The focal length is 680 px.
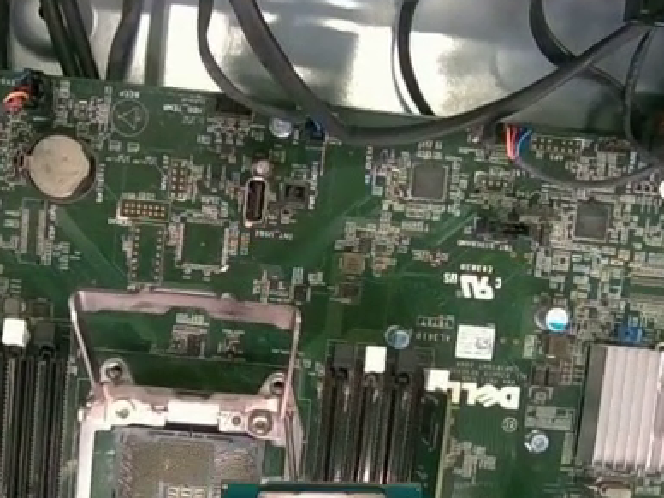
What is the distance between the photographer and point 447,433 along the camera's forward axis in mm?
234

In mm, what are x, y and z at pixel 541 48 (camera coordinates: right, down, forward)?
(68, -65, 234)

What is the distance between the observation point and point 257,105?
0.23 meters

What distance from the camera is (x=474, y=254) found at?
0.788 feet

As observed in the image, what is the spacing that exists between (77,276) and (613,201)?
0.19m

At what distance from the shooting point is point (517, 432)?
241 mm

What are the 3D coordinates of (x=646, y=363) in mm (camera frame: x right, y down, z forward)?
(106, 39, 233)

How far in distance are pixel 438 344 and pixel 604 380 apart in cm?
5.6

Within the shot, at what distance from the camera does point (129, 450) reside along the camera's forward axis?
22.2 cm

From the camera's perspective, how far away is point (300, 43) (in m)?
0.25

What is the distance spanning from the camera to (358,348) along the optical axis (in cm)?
22.2

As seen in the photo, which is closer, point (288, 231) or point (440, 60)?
point (288, 231)

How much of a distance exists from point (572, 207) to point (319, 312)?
0.10 m

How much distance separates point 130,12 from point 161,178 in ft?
0.21

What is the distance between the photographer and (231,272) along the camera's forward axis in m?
0.23

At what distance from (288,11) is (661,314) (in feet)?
0.56

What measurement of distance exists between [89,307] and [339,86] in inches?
4.62

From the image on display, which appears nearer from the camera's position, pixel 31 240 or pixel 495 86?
pixel 31 240

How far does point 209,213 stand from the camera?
230 millimetres

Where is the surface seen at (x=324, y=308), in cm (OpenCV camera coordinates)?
(-0.3, 2.1, 23.4)
